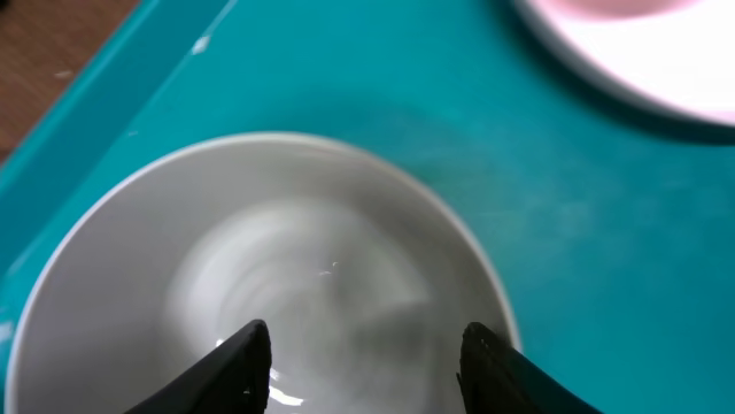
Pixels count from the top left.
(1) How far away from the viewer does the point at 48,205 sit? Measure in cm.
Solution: 13.5 centimeters
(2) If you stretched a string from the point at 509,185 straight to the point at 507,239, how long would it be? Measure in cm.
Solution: 2.0 centimeters
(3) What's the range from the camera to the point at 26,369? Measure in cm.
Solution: 10.5 centimeters
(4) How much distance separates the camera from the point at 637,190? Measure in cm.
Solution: 13.5 centimeters
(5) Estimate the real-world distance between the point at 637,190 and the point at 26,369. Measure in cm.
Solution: 20.5 centimeters
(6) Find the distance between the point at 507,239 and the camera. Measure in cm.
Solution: 13.4 centimeters
